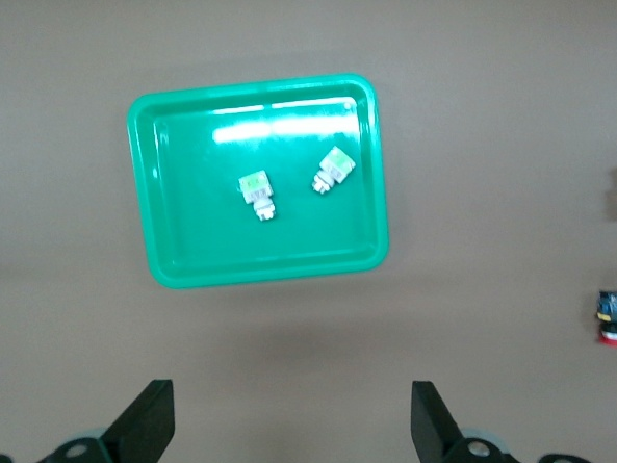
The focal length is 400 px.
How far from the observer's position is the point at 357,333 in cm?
59.2

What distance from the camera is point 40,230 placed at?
587 millimetres

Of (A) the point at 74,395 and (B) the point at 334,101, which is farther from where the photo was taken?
(A) the point at 74,395

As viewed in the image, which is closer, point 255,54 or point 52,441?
point 255,54

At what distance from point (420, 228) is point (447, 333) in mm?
163

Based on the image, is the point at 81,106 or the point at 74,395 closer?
the point at 81,106

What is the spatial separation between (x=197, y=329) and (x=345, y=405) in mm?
251

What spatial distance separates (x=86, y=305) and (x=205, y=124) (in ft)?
1.04

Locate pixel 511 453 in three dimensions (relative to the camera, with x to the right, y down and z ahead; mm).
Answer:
(315, 344, 606)

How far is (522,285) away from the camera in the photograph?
0.58 m

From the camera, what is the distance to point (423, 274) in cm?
58.0

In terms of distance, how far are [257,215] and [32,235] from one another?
327mm

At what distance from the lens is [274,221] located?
57.7cm

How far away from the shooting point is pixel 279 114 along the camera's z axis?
561 millimetres

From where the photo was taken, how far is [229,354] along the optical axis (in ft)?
1.97

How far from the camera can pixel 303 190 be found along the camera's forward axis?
1.875ft

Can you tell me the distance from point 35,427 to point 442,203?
0.70 m

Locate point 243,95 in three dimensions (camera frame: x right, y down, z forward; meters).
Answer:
(-0.085, -0.180, 0.538)

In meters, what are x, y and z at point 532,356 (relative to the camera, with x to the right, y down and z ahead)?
(0.336, 0.187, 0.589)

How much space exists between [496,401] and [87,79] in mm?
754

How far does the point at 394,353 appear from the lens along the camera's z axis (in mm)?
593
